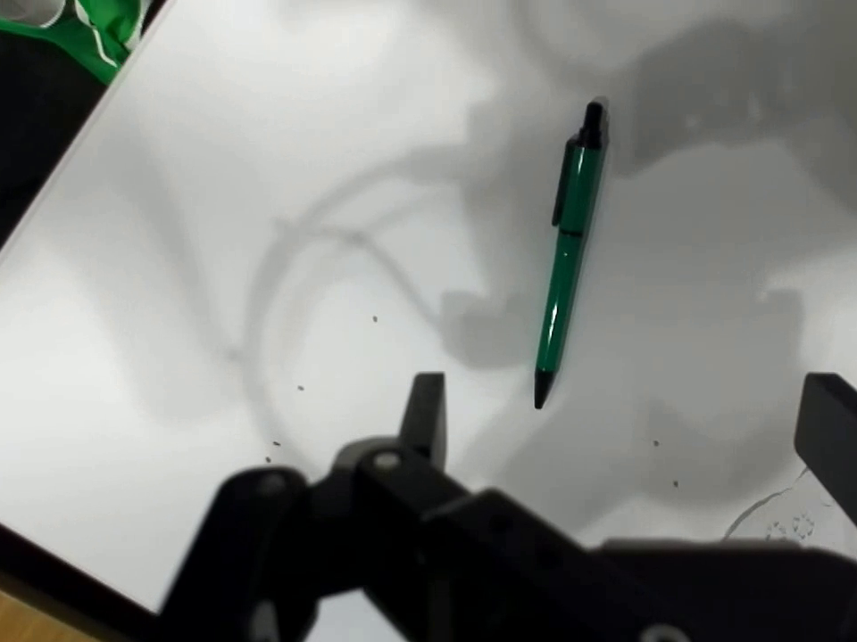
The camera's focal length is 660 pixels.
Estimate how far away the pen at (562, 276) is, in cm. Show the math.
Actual size ≈ 13.8 cm
Edges: (540, 408), (593, 101)
Apparent size = √((593 − 540)² + (408 − 101)²) = 312 px
Depth = focal length × actual size ÷ apparent size = 660 × 13.8 ÷ 312 = 29.2 cm
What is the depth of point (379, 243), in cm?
28.5
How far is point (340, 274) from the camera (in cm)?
28.8
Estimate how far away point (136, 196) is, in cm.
27.6
